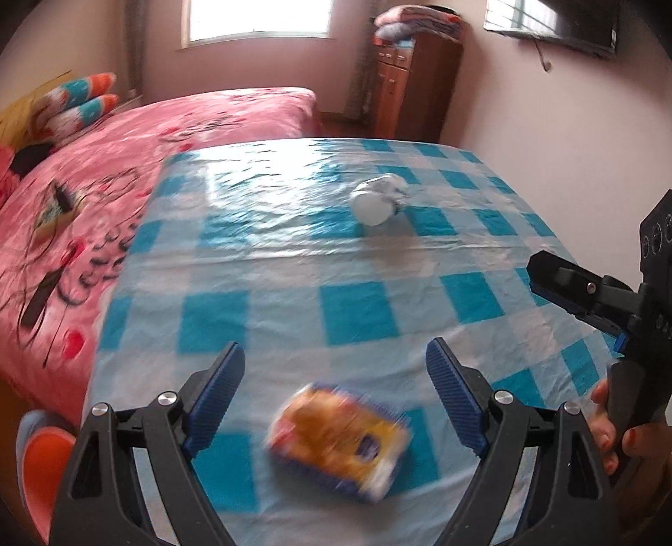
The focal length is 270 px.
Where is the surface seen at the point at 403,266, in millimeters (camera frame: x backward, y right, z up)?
(-245, 63, 6)

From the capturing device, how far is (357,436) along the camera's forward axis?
13.3cm

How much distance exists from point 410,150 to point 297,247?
1.112 feet

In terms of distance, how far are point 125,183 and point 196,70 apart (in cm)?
230.4

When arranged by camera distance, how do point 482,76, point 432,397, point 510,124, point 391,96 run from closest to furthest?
point 432,397 → point 510,124 → point 482,76 → point 391,96

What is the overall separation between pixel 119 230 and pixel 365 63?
2.474 meters

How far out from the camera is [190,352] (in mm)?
167

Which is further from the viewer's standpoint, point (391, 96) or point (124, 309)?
point (391, 96)

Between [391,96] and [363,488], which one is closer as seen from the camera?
[363,488]

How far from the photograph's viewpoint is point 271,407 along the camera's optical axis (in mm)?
151

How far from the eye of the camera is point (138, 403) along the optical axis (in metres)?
0.133

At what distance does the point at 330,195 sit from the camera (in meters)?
0.314

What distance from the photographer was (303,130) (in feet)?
2.934

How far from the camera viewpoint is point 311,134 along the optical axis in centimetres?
108.2

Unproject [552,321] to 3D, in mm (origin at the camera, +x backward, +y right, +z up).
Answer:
(-214, 234, -53)

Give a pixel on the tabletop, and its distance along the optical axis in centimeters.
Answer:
[295,267], 23.2 centimeters

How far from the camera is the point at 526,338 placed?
0.200 metres

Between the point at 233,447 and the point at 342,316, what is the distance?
4.93 inches
